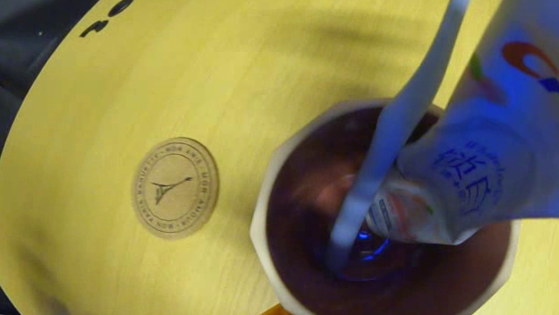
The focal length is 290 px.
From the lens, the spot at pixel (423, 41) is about 22.1 centimetres away.
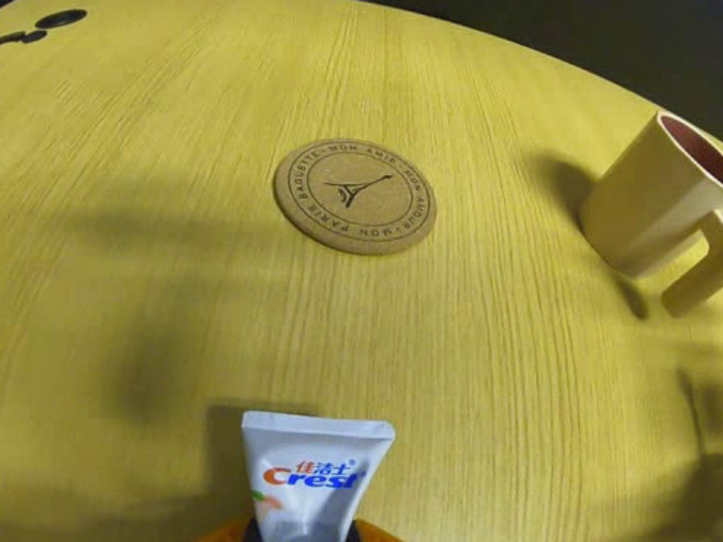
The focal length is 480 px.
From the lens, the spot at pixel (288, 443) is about 11.6 centimetres away.
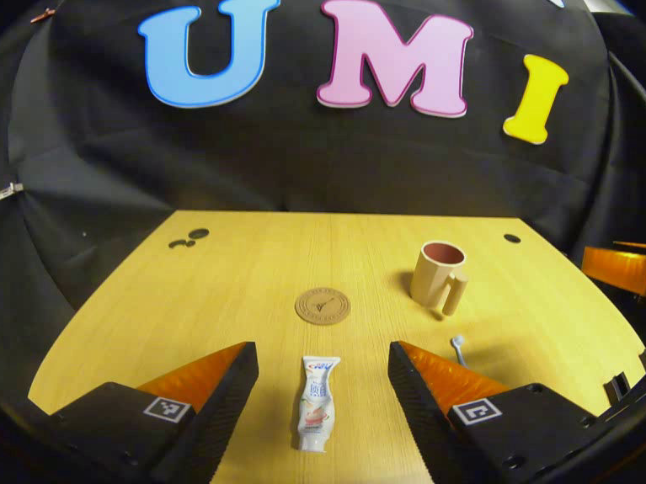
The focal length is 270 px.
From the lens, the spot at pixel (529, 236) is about 61.2 centimetres away.
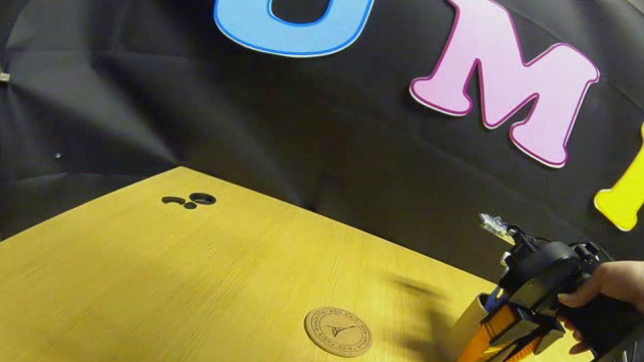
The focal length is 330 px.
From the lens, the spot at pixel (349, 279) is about 48.7 centimetres away.
